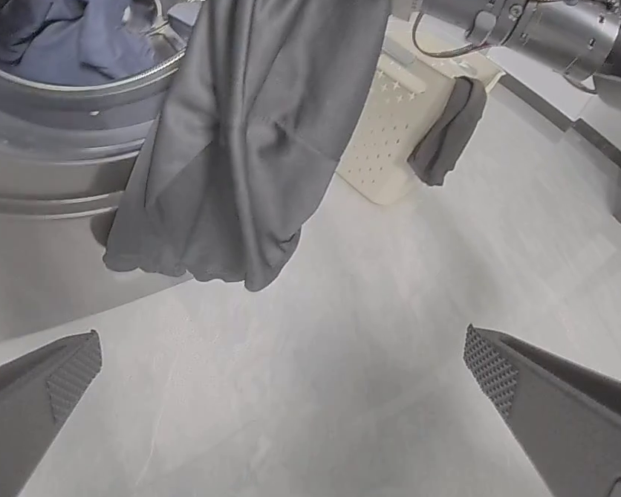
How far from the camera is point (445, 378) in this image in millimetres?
681

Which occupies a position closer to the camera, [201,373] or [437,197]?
[201,373]

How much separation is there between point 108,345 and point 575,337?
1015 mm

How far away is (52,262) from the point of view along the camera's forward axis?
0.352 metres

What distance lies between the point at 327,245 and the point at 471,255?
39.7cm

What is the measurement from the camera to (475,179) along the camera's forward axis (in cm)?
120.7

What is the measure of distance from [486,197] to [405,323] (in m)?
0.639

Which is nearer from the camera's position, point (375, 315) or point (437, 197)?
point (375, 315)

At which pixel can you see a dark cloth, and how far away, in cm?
[452,130], 68.9 cm

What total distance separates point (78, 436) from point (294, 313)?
0.364m

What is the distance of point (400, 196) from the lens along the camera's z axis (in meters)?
0.900

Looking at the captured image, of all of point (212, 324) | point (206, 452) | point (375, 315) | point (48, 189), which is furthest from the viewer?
point (375, 315)

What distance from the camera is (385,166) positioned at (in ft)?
2.667

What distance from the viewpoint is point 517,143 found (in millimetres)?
1625

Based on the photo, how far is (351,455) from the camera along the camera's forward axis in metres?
0.539

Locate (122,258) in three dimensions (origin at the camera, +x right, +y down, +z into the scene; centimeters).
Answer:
(-19.2, 1.7, 37.5)

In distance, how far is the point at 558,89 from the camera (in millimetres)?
2043

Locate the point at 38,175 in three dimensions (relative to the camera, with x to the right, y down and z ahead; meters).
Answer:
(-0.219, -0.048, 0.265)
